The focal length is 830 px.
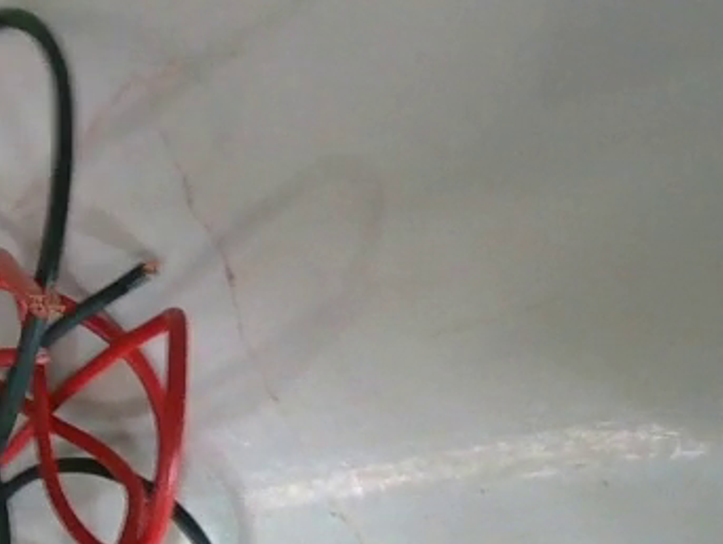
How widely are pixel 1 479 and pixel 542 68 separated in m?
0.128

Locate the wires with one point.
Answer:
[24,374]

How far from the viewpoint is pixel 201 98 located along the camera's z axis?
13.3 centimetres

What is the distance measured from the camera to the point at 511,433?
0.439 feet

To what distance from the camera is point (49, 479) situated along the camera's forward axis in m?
0.156

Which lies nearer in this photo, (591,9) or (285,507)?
(591,9)

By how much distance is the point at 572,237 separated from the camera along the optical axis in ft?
0.405

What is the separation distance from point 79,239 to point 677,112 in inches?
3.84

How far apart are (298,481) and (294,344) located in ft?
0.088

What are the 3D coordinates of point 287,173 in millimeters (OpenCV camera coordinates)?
(-12, -15, 133)

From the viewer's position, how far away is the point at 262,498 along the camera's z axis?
151 mm

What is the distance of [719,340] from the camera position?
0.121 meters

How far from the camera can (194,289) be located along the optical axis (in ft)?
0.470

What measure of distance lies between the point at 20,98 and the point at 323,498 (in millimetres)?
90

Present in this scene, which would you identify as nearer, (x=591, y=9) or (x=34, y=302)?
(x=591, y=9)

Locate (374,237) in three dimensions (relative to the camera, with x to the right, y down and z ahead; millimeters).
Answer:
(2, -5, 131)

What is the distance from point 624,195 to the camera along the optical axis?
0.120 metres
